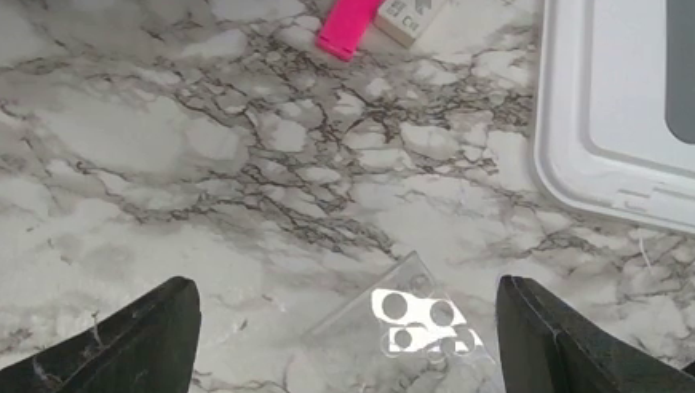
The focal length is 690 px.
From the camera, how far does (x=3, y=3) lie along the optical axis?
420mm

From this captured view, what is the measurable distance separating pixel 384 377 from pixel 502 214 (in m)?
0.13

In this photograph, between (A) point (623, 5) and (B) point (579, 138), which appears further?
(A) point (623, 5)

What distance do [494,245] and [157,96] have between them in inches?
8.84

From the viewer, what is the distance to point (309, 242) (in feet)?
1.34

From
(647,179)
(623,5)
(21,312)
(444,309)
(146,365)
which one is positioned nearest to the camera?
(146,365)

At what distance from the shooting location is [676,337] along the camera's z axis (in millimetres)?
434

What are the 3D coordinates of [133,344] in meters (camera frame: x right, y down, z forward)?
(-0.032, 0.023, 0.107)

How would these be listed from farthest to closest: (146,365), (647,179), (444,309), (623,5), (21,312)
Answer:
(623,5), (647,179), (444,309), (21,312), (146,365)

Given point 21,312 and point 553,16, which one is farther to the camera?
point 553,16

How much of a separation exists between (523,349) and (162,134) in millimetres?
329

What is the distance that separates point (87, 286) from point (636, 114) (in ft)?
1.19

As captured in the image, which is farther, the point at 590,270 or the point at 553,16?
the point at 553,16

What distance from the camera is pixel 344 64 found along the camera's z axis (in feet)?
1.47

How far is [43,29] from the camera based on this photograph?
16.53 inches

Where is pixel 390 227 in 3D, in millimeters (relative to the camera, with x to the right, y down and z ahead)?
(27, 19, 421)

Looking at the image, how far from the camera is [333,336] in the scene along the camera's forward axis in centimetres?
39.5

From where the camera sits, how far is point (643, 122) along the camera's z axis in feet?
1.51

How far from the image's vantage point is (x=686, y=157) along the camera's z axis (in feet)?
1.50

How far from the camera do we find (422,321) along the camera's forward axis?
16.02 inches

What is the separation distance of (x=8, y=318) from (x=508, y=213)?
0.963ft

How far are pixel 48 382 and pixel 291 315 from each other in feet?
1.01

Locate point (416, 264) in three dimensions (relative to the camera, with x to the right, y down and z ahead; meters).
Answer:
(0.042, 0.041, 0.417)
